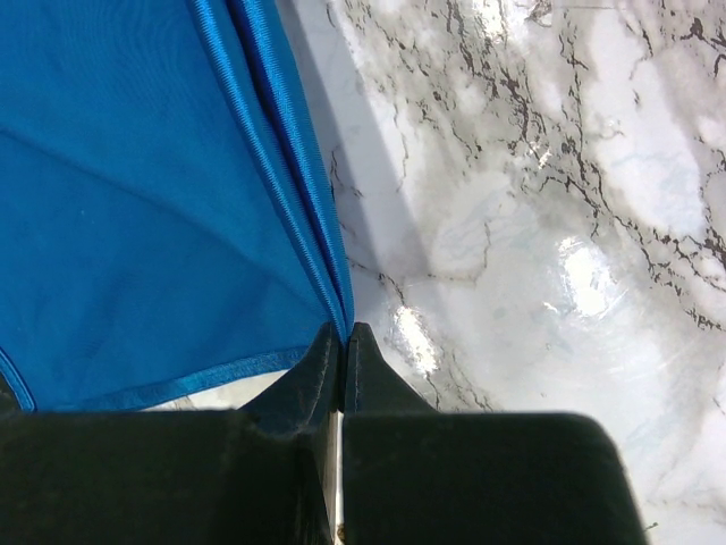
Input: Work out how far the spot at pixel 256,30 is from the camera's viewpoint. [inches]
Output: 5.0 inches
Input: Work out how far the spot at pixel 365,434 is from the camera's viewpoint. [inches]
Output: 1.3 inches
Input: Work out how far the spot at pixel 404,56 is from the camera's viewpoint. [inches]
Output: 5.7 inches
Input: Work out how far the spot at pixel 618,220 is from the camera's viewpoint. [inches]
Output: 5.8 inches
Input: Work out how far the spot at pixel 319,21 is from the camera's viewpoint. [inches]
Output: 5.8 inches
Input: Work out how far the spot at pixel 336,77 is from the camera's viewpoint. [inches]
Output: 6.0 inches
